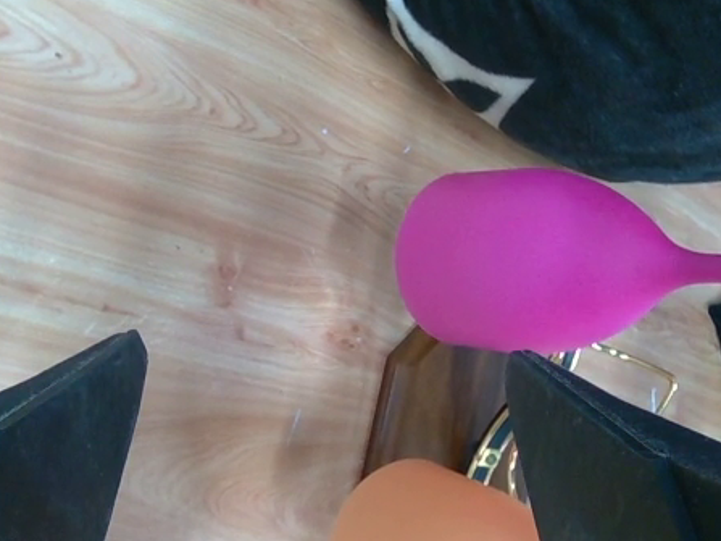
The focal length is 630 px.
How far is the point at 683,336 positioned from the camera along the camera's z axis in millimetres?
587

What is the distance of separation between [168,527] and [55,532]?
0.255m

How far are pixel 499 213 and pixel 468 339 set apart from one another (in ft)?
0.203

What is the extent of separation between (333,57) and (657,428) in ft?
1.177

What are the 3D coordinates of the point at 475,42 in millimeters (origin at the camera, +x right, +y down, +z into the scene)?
(63, -127, 355)

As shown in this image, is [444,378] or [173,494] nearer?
[173,494]

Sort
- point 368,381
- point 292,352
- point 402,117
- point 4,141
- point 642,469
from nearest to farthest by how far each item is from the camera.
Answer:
point 642,469, point 4,141, point 292,352, point 368,381, point 402,117

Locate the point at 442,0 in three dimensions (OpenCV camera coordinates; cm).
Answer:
(4.5, -14.8, 35.1)

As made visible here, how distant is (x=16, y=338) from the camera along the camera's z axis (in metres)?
0.300

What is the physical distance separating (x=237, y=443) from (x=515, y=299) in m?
0.197

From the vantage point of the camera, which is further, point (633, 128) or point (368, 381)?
point (368, 381)

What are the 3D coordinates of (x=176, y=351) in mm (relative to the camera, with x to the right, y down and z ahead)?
(-102, 45, 342)

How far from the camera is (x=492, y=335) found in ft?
0.838

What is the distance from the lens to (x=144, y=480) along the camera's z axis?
32.7cm

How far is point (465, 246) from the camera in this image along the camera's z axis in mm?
247

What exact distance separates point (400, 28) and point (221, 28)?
10.7 centimetres

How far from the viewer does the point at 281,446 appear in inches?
14.59

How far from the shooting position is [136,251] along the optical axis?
334 mm

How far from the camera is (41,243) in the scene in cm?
30.9

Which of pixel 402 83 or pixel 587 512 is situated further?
pixel 402 83

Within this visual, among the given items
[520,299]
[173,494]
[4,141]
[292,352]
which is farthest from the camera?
[292,352]

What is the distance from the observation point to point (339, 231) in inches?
15.86

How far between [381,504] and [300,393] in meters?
0.130
